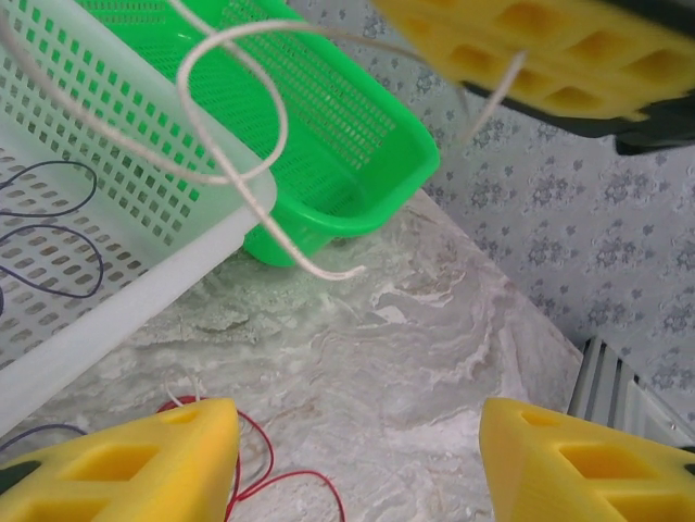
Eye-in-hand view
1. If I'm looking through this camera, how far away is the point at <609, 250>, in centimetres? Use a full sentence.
In camera coordinates, the point at <609, 250> has a depth of 55.3 centimetres.
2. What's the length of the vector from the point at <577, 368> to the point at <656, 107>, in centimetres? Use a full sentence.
The point at <577, 368> and the point at <656, 107> are 50.9 centimetres apart.
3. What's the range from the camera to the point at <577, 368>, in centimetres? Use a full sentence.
The point at <577, 368> sits 51.7 centimetres from the camera.
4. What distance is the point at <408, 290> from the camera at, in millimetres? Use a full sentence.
Measured from the camera, the point at <408, 290> is 441 millimetres away.
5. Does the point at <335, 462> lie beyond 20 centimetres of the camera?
Yes.
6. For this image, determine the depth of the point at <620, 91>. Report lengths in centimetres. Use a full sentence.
The point at <620, 91> has a depth from the camera of 8.2 centimetres.
